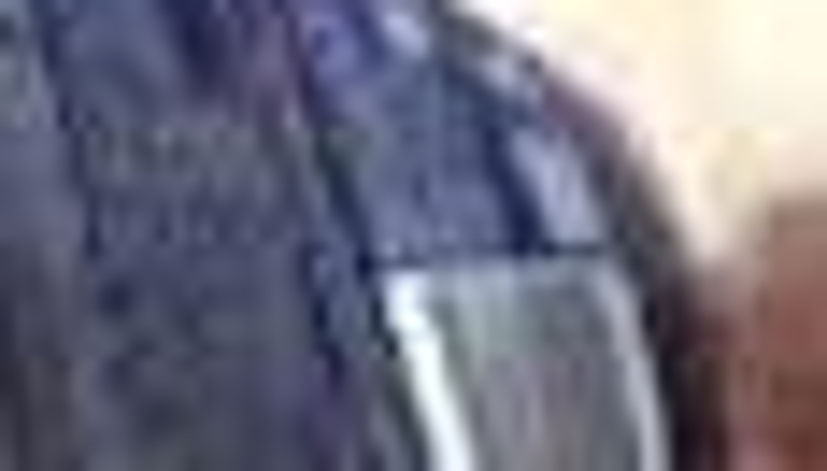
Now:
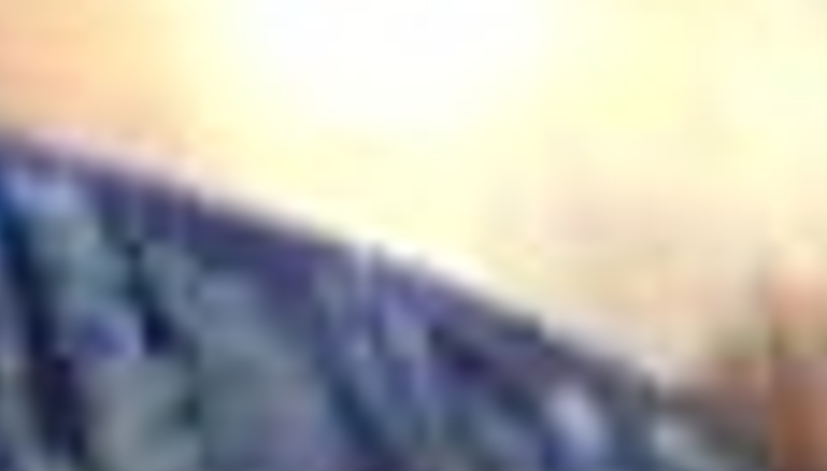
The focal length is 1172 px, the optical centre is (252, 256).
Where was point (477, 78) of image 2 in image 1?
out of view
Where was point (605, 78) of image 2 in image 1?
out of view
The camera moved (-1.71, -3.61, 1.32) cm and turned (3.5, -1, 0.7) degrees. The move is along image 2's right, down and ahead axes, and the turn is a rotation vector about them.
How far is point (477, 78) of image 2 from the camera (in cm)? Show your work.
Match in image 1: out of view, so can't triangulate
Estimated depth ≈ 20.1 cm
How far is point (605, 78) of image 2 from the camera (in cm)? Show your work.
Match in image 1: out of view, so can't triangulate
Estimated depth ≈ 18.1 cm
